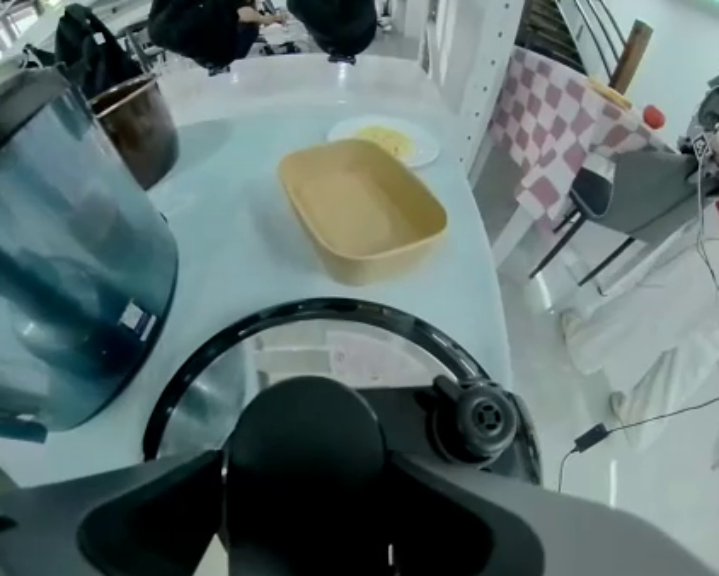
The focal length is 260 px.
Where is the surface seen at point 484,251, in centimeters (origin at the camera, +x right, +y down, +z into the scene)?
(12.9, -4.0, 26.4)

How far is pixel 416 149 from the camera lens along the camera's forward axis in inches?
13.75

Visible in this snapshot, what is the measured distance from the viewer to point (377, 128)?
374mm

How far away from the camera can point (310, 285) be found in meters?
0.222

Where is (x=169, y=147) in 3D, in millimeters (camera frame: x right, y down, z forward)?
(-267, -224, 302)

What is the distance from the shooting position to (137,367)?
138mm

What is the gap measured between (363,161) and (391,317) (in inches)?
8.10

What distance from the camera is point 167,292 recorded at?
170 millimetres

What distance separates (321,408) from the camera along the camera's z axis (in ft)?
0.298

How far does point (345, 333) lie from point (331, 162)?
0.216 m

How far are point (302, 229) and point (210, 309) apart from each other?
11.9cm

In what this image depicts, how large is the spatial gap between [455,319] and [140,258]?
252 mm

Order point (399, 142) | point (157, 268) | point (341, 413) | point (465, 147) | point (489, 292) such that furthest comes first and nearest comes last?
point (465, 147), point (399, 142), point (489, 292), point (157, 268), point (341, 413)

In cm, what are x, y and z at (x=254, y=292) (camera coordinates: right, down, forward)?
(-9.1, 0.2, 21.3)

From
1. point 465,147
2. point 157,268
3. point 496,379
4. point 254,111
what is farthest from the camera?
point 465,147

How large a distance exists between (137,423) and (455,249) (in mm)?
331

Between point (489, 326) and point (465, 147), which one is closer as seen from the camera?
point (489, 326)

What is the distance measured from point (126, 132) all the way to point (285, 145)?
21.3 centimetres

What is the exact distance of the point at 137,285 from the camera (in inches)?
5.31

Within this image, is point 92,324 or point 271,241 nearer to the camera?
point 92,324

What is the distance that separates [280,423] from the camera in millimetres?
85

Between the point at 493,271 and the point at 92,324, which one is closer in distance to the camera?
the point at 92,324

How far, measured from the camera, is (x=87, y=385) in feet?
0.331
